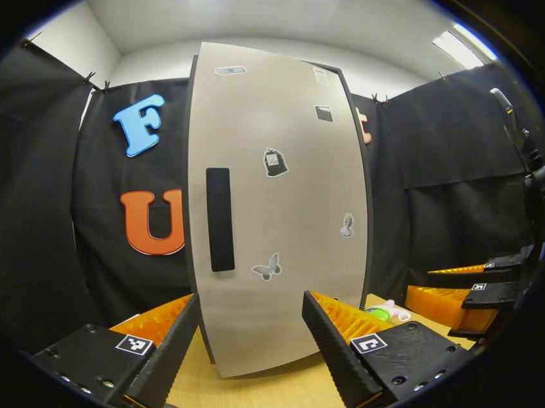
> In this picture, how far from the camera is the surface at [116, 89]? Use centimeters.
The surface at [116, 89] appears at a camera distance of 68.7cm.
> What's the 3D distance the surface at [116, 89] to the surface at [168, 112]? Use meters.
The Euclidean distance from the surface at [116, 89] to the surface at [168, 112] measures 0.411m.
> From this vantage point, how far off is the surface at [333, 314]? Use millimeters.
From the lens, the surface at [333, 314] is about 110mm away.
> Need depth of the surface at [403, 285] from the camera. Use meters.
The camera is separated from the surface at [403, 285] by 0.919m.
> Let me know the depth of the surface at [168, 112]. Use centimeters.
The z-distance from the camera to the surface at [168, 112] is 78.8cm.
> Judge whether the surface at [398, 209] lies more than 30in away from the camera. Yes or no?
yes
